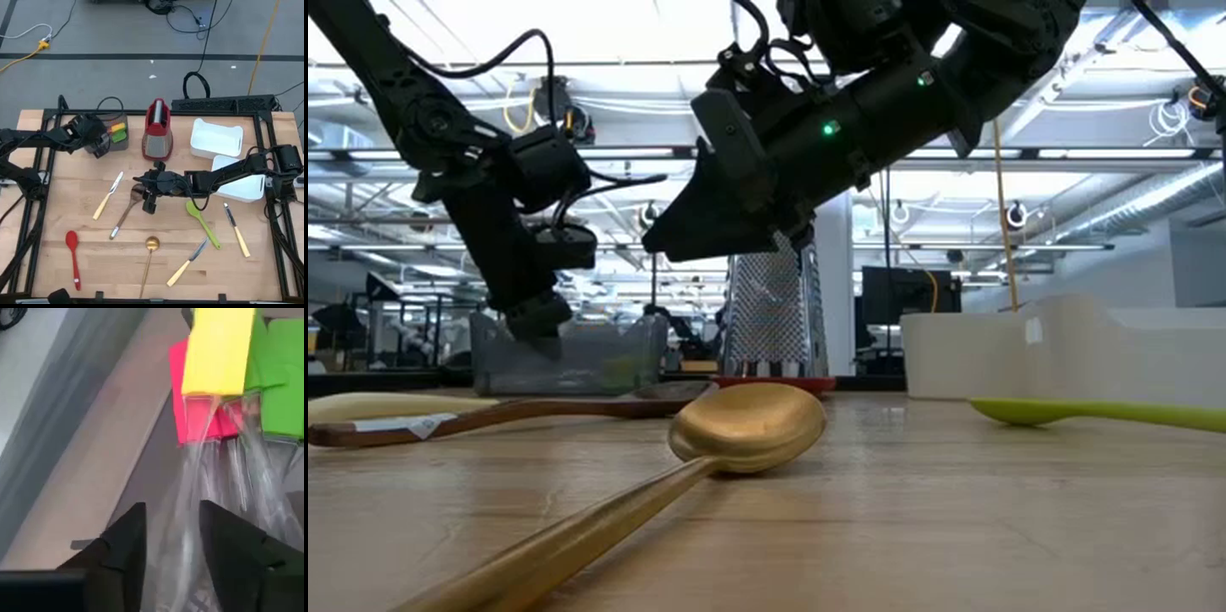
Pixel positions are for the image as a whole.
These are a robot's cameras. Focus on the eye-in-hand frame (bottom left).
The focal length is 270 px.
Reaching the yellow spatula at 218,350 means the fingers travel 2.1 centimetres to the right, 6.1 centimetres up and 3.0 centimetres forward.
